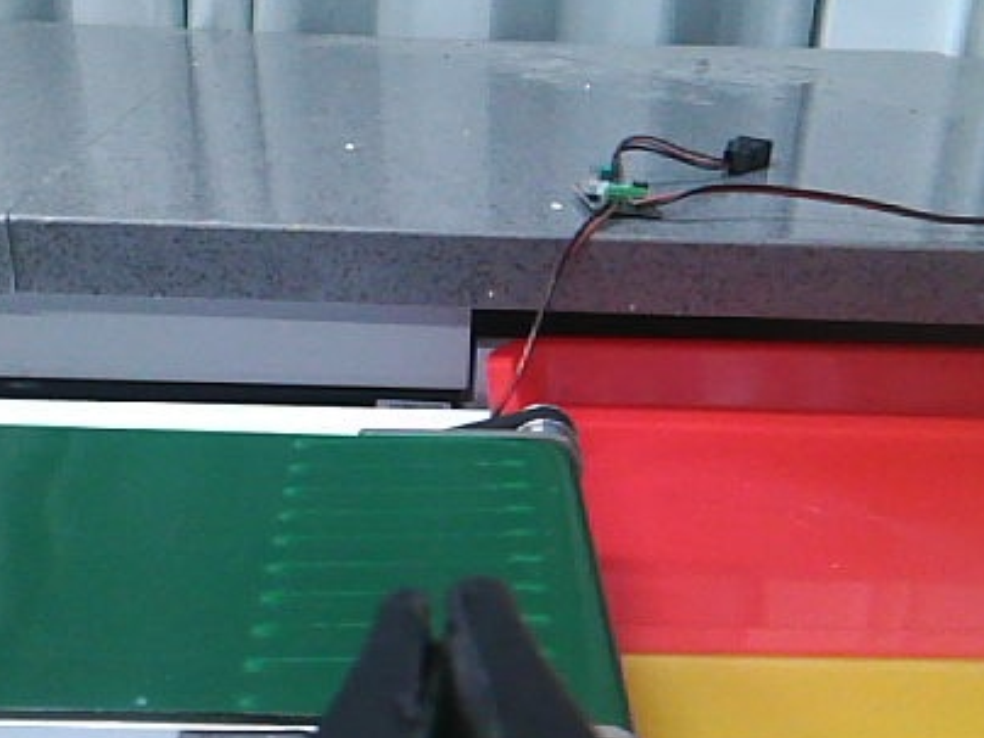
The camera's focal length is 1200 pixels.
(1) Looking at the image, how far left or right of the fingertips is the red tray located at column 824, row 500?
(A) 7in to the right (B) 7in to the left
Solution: (A)
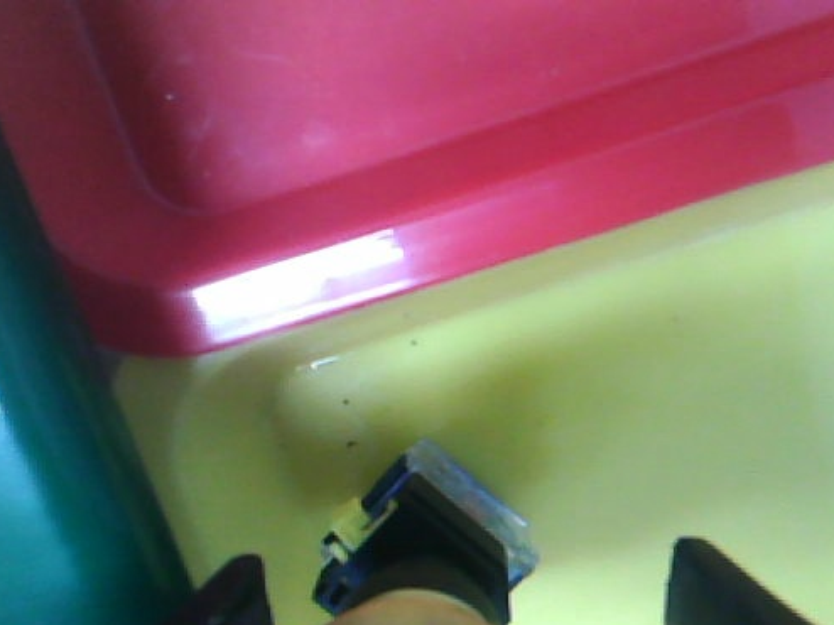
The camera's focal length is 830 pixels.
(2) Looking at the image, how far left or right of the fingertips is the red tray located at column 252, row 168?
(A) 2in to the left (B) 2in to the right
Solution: (A)
